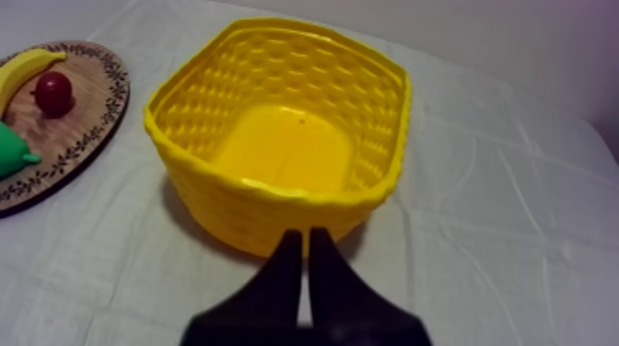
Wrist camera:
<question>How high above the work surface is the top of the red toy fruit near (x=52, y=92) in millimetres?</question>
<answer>Roughly 42 millimeters.</answer>
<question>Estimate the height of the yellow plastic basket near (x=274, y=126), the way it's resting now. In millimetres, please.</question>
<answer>Roughly 108 millimeters.</answer>
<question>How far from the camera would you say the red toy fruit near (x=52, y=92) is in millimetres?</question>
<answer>Roughly 305 millimeters.</answer>
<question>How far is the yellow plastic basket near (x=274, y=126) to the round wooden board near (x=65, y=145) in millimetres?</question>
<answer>Roughly 231 millimeters.</answer>
